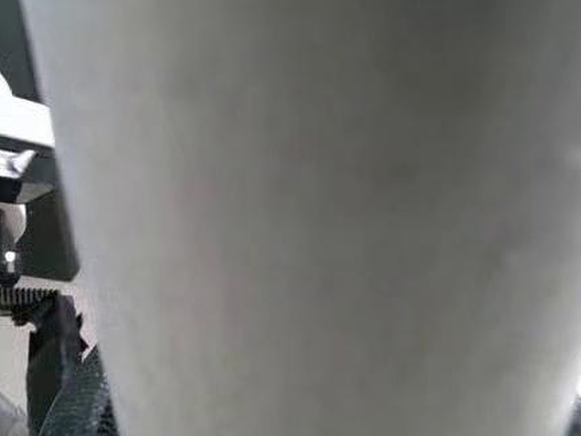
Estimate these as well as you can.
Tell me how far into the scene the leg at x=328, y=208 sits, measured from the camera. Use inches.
1.8 in
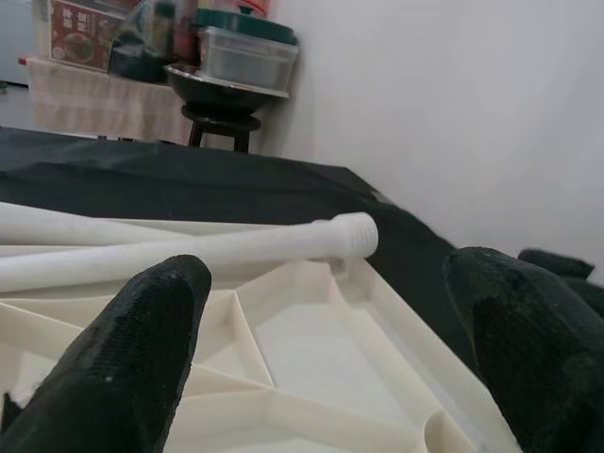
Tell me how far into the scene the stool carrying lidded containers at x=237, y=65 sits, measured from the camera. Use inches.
41.0 in
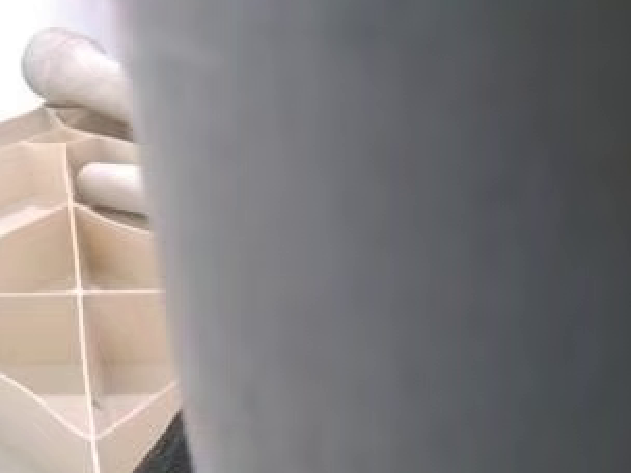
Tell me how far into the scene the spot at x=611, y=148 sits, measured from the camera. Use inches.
1.8 in
